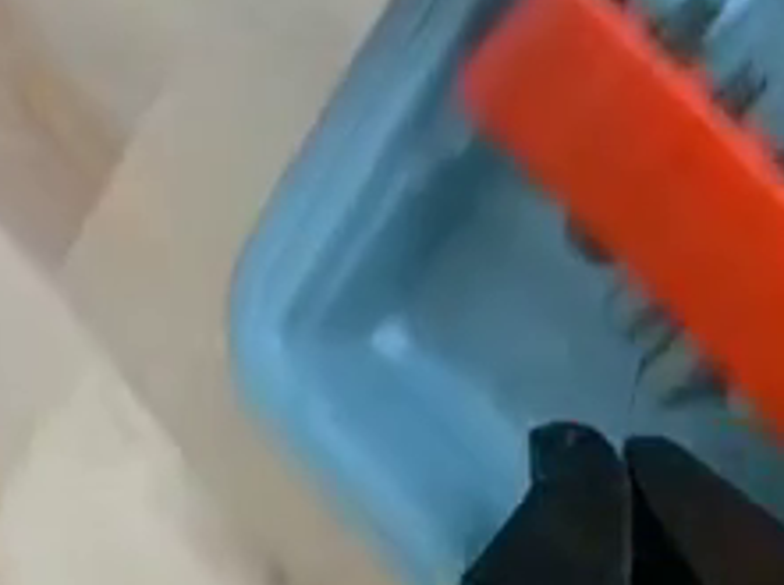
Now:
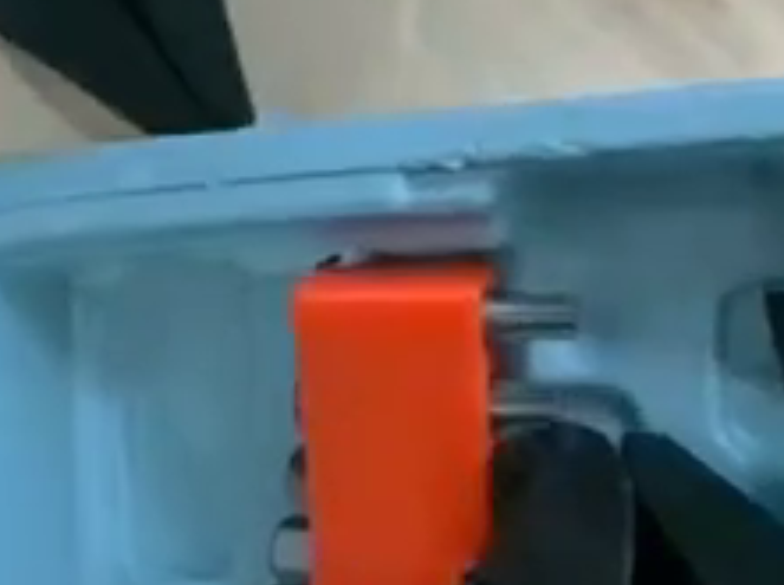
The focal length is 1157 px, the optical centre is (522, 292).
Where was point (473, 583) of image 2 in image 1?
on the gripper
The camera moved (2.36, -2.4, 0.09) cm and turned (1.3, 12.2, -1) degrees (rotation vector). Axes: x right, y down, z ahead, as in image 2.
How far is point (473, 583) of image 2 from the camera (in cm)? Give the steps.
In image 1: it moves with the camera, so can't triangulate
Depth by eye ≈ 7.4 cm
